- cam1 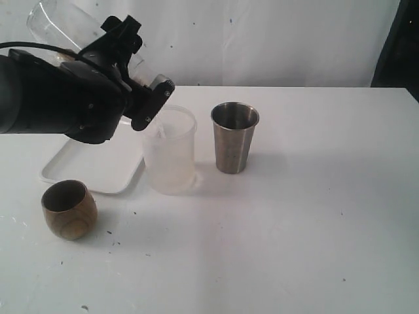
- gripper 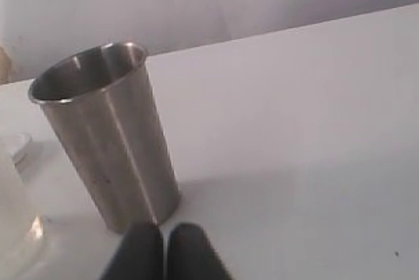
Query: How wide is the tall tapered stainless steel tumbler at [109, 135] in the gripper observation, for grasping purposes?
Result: around 69mm
